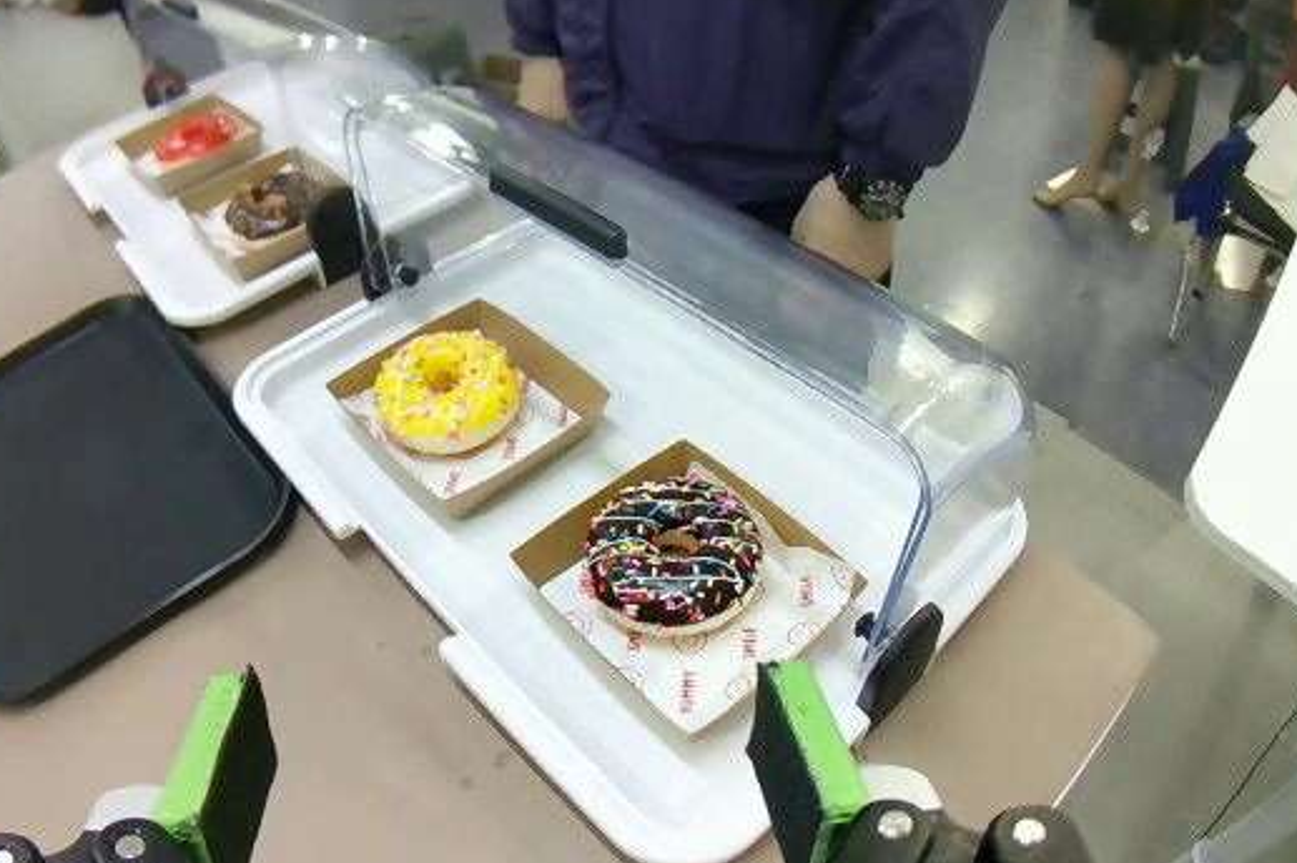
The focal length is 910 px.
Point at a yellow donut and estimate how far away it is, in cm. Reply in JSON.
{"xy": [447, 392], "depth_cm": 56.5}
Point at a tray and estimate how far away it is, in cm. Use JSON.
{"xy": [84, 482], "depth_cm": 57.6}
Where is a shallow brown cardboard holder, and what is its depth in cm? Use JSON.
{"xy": [530, 354], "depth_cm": 60.5}
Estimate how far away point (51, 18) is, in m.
2.76
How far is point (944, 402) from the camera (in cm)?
34.9
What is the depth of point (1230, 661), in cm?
125.4
